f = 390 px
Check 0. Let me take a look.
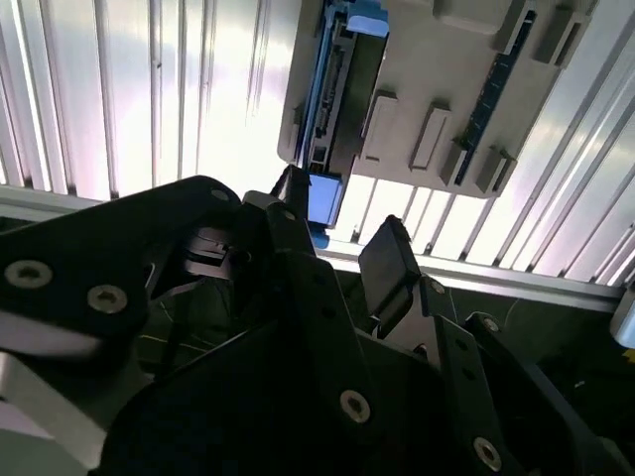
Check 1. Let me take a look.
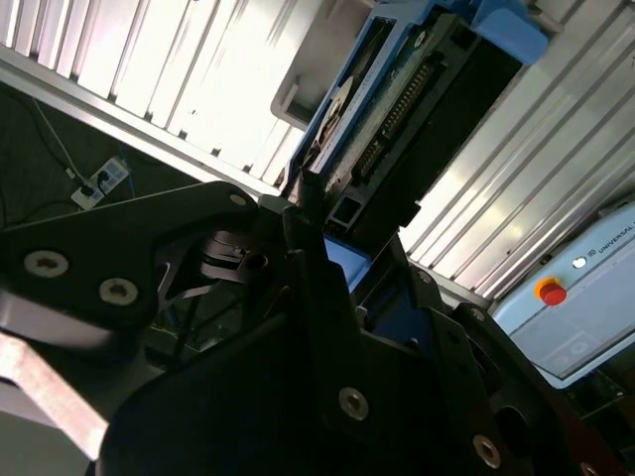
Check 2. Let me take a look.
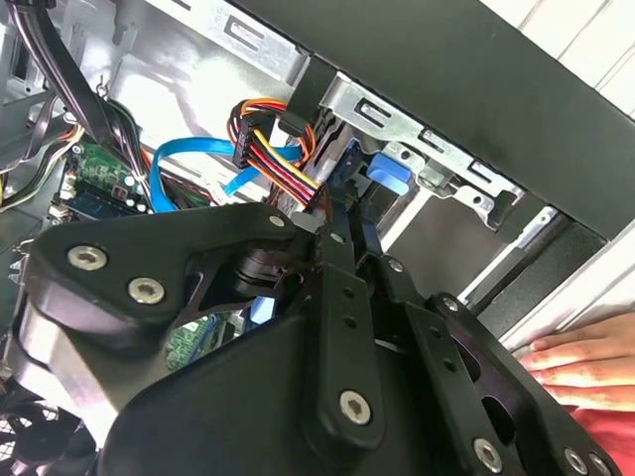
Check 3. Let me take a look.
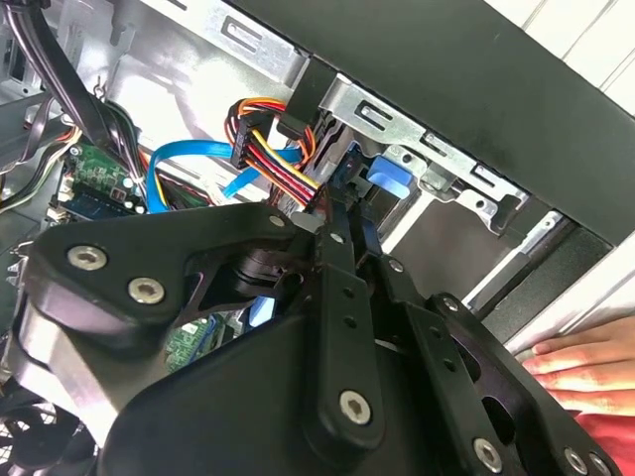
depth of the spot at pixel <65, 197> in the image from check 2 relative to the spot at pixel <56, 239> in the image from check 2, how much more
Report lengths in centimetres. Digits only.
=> 22.0
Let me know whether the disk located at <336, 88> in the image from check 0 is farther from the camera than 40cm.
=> no
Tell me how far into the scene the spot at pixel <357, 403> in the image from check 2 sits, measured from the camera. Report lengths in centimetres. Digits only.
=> 6.6
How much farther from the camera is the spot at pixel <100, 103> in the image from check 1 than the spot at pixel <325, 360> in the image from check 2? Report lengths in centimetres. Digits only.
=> 34.4
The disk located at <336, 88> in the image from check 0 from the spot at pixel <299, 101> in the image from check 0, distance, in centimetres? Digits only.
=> 15.8
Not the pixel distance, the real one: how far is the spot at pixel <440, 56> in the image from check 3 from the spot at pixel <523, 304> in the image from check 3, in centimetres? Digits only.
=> 10.5
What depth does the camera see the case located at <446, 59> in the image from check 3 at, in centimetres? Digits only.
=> 11.5
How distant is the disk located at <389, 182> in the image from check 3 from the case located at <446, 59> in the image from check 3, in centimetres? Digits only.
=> 4.7
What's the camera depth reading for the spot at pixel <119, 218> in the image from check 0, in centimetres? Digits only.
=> 8.5
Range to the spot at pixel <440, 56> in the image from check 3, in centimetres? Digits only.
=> 11.5
